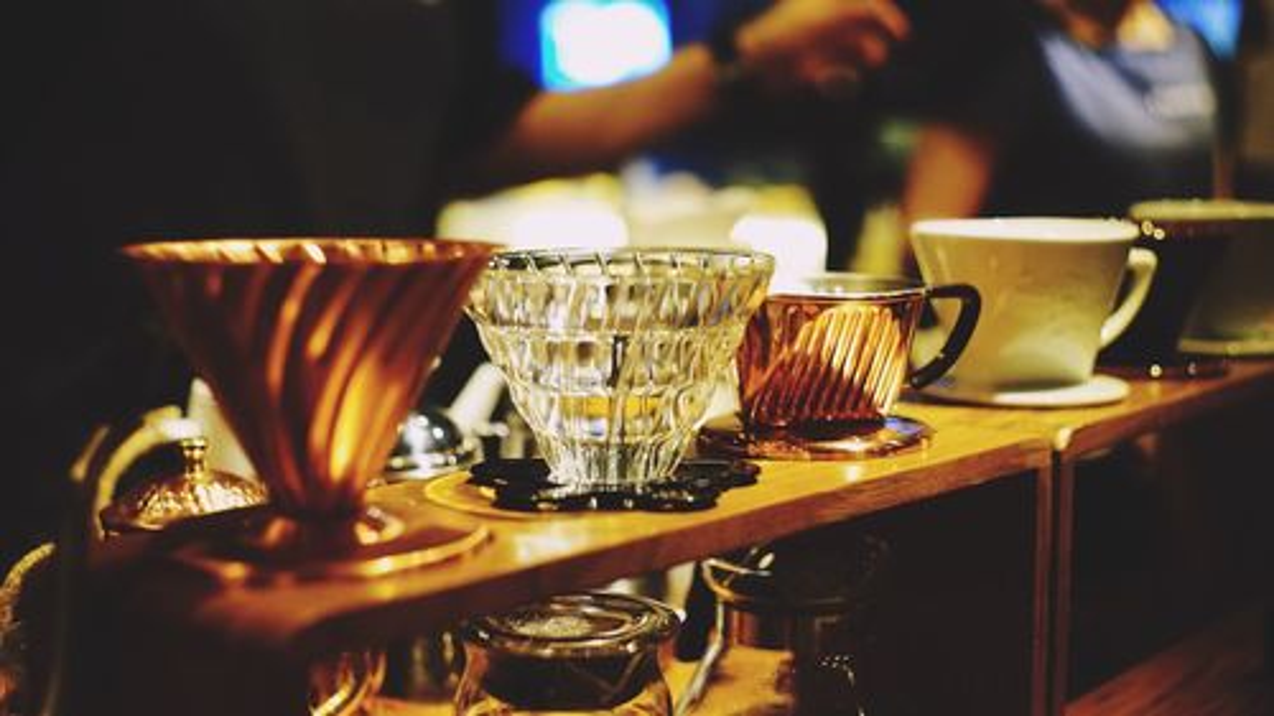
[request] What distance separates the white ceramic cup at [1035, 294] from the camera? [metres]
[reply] ~1.072 metres
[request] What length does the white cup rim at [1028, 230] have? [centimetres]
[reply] ~11.1 centimetres
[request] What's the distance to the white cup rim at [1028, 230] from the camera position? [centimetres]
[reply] ~113.0 centimetres
